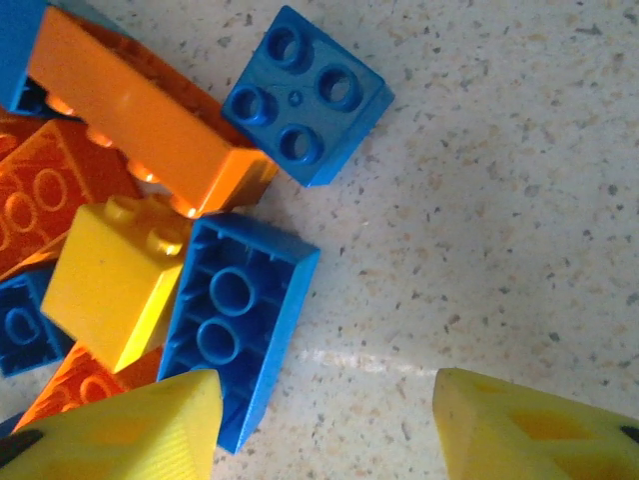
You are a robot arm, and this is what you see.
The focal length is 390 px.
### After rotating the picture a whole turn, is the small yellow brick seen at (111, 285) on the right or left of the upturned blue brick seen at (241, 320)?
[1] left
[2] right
[1]

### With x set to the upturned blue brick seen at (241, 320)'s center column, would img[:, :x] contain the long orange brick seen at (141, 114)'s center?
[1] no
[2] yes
[2]

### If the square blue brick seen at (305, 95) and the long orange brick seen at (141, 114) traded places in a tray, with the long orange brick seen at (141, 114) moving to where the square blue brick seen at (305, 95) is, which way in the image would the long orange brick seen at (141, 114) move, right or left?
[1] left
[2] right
[2]

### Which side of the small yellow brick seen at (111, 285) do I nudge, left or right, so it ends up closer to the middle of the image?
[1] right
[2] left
[2]

